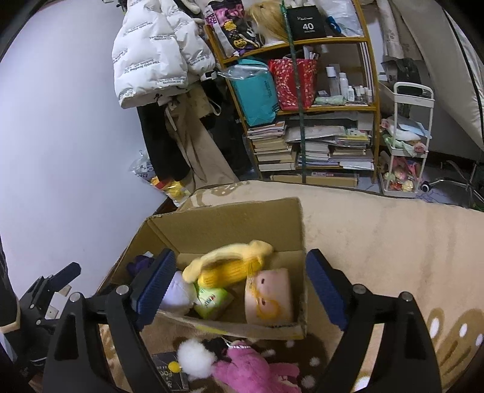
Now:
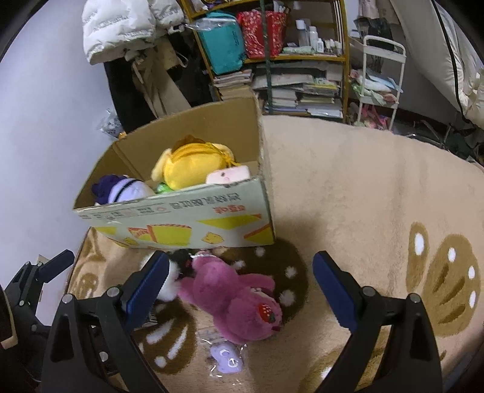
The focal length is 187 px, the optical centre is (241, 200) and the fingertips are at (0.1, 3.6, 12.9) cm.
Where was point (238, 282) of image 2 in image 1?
[268, 373]
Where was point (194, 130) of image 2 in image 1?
[234, 223]
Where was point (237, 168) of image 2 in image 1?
[277, 275]
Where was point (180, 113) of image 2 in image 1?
[220, 203]
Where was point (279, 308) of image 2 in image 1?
[300, 391]
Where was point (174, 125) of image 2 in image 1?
[213, 217]
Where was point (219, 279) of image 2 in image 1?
[253, 373]
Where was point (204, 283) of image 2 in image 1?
[239, 374]
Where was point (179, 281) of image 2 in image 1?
[215, 365]
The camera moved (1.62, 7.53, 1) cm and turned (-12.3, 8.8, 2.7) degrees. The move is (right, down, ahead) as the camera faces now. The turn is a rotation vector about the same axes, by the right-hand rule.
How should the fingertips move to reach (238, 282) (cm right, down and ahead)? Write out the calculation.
Same point in image 1: (268, 373)
Lens distortion: too large to triangulate
Depth by eye ≈ 16.6 cm
Right of the camera ≈ -0.2 cm
Down from the camera ≈ 7.8 cm
Offset = (right, down, depth) - fingertips = (-0.2, 7.8, 16.6) - (0.1, 3.6, 12.9) = (-0.3, 4.2, 3.7) cm
Between the fingers? no
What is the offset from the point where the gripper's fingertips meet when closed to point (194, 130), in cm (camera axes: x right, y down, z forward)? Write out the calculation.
Same point in image 1: (234, 223)
Lens distortion: too large to triangulate
Depth by eye ≈ 23.9 cm
Right of the camera ≈ -6.4 cm
Down from the camera ≈ -9.7 cm
Offset = (right, down, depth) - fingertips = (-6.4, -9.7, 23.9) - (0.1, 3.6, 12.9) = (-6.5, -13.3, 11.0) cm
Between the fingers? no
